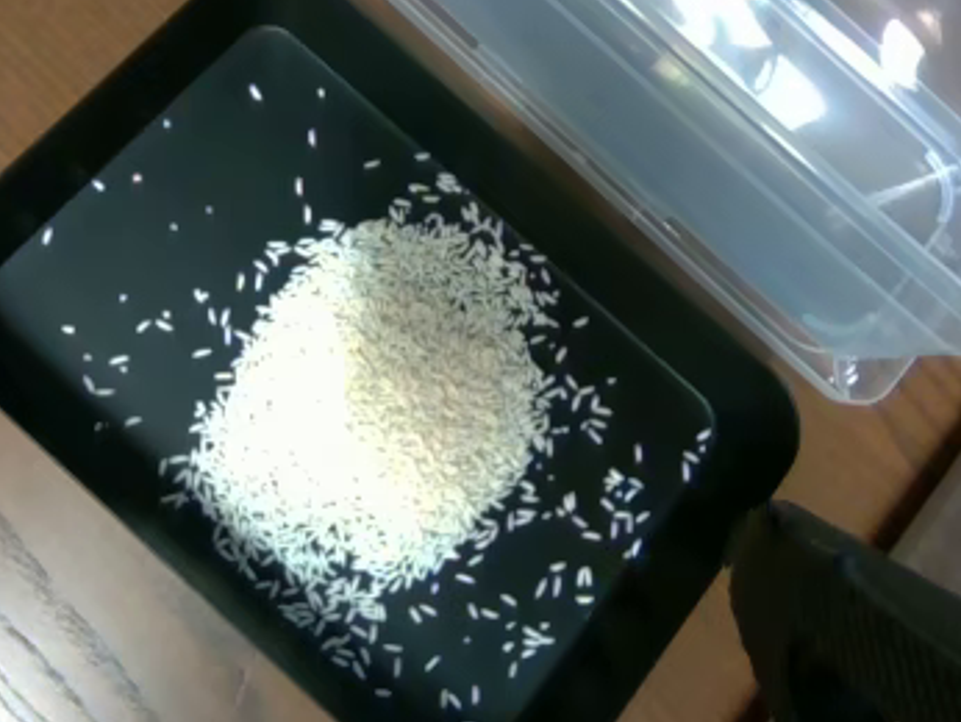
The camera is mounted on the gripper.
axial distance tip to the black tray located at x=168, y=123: 0.267 meters.
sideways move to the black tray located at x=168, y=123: 0.072 meters left.
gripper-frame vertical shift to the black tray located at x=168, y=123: 0.045 meters down.
